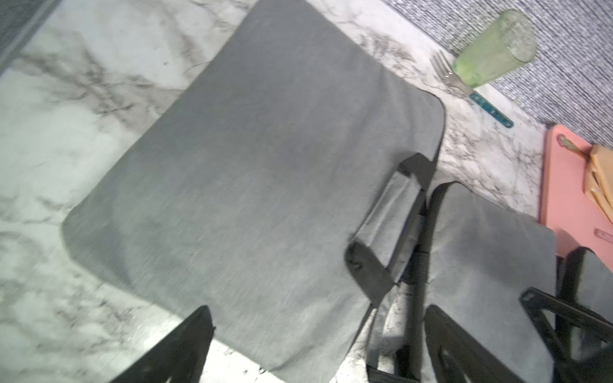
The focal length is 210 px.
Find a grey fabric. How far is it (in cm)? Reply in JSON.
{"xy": [222, 218], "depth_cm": 21.6}
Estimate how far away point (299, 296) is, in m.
0.22
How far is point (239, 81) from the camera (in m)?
0.24
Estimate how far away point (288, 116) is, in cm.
24.8
